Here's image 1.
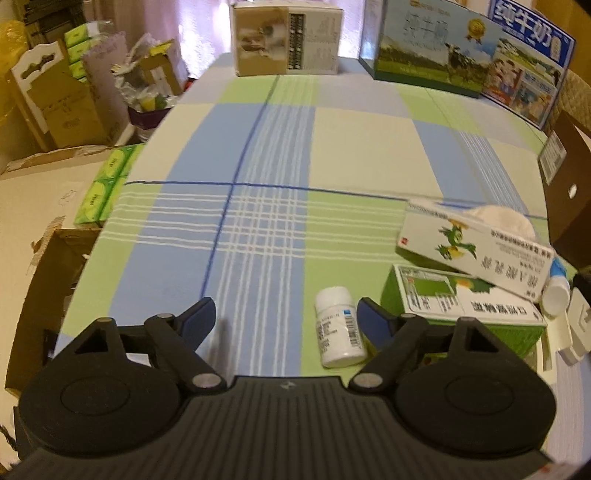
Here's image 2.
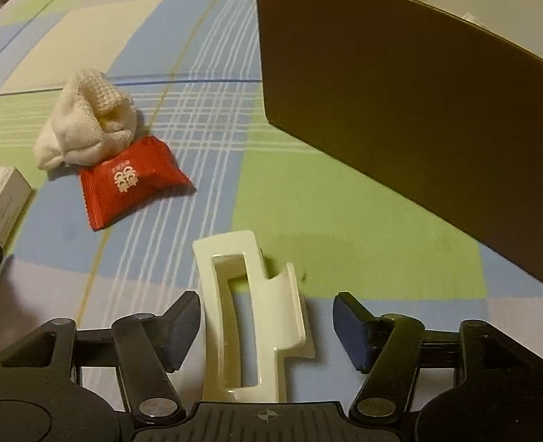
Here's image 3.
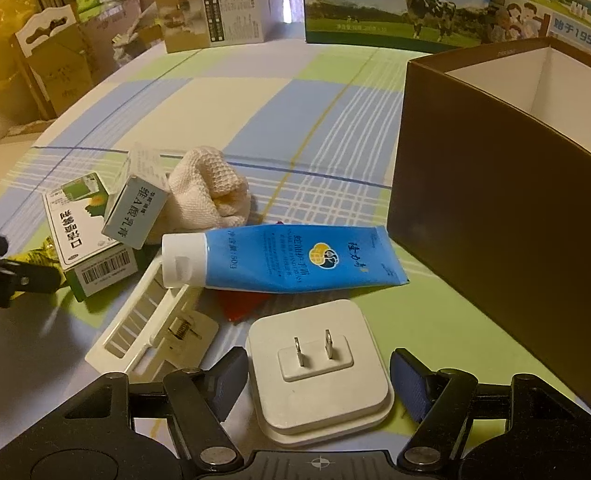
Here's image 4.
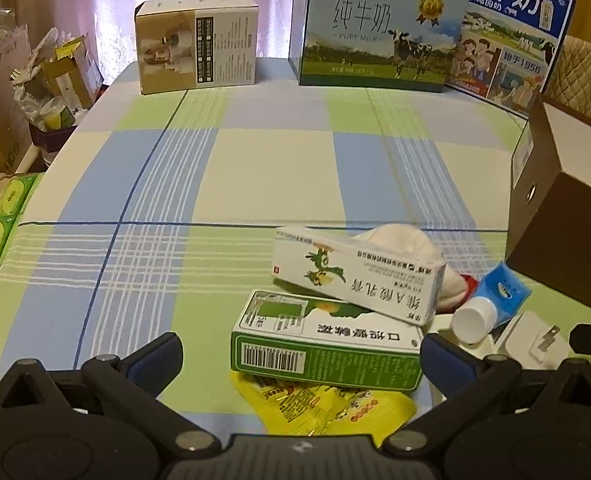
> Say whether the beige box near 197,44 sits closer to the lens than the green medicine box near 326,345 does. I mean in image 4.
No
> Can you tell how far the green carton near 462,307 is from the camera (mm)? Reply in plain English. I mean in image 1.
About 135 mm.
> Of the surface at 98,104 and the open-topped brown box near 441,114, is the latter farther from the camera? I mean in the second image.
No
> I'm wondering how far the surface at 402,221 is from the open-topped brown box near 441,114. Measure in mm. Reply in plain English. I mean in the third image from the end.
Roughly 72 mm.
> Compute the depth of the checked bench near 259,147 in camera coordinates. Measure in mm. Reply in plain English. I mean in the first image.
Depth: 299 mm.
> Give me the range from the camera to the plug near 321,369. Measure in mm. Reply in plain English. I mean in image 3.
124 mm, roughly.
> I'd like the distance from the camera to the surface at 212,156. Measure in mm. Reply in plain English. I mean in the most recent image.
I'd say 403 mm.
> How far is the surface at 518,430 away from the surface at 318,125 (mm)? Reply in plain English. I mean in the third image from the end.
roughly 202 mm
